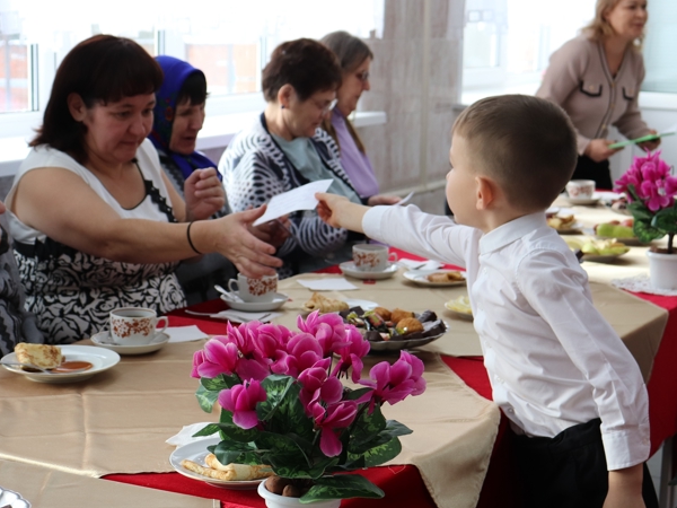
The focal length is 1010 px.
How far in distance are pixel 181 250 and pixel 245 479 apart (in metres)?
1.19

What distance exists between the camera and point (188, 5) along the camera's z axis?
4.02 m

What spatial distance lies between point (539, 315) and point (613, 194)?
2896 millimetres

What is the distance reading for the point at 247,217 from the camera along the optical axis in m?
2.43

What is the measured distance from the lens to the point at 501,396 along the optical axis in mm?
1835

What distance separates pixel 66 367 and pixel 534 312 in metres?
0.89

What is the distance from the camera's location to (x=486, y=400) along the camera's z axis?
6.05 feet

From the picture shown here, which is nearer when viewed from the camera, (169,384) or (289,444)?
(289,444)

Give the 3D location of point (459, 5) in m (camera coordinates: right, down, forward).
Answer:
(0.77, -1.57, 6.39)

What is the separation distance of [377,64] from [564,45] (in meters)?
1.07

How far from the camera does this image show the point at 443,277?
2.83 metres

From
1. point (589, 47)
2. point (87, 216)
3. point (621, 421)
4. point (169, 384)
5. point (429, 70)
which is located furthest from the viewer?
point (429, 70)

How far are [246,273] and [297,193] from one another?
0.23 meters

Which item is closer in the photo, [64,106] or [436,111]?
[64,106]

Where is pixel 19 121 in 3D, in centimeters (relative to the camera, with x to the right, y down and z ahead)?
(-120, -50, 382)

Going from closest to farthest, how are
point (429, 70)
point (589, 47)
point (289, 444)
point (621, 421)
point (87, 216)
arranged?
point (289, 444) < point (621, 421) < point (87, 216) < point (589, 47) < point (429, 70)

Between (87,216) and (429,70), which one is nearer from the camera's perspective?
(87,216)

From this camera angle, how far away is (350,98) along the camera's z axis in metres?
4.10

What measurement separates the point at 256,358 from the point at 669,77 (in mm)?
7172

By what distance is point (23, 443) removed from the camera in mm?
1564

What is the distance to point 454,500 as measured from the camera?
157 centimetres

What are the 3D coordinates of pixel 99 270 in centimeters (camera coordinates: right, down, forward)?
(-60, 4, 255)

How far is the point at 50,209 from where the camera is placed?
2483 millimetres
